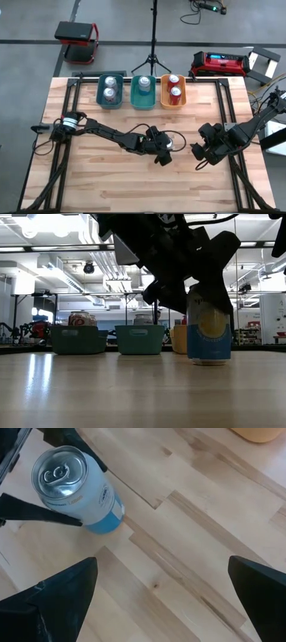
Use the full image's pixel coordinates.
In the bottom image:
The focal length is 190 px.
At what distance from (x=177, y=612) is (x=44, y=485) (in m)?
0.213

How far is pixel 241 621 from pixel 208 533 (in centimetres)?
11.9

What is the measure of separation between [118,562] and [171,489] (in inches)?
5.21

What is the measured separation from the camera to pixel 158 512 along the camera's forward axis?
28.3cm

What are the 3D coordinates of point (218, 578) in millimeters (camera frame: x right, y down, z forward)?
(100, 58, 252)

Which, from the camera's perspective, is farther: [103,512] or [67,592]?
[103,512]

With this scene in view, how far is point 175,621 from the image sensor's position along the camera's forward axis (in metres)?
0.249

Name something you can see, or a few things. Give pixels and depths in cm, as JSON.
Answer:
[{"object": "can", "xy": [76, 487], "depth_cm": 18.2}]

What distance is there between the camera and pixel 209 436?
29.8cm

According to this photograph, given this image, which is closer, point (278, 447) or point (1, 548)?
point (278, 447)

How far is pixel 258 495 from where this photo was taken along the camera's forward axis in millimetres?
267

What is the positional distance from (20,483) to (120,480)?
173mm

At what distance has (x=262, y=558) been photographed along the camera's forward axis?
0.814 ft

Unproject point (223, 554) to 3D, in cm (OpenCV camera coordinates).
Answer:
(10.9, 2.7, 25.7)

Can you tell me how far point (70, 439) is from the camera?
196 millimetres

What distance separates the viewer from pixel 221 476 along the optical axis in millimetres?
281

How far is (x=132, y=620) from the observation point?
0.258 meters

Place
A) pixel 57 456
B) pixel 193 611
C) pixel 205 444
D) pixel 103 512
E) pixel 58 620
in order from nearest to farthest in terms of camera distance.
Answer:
pixel 58 620 → pixel 57 456 → pixel 103 512 → pixel 193 611 → pixel 205 444
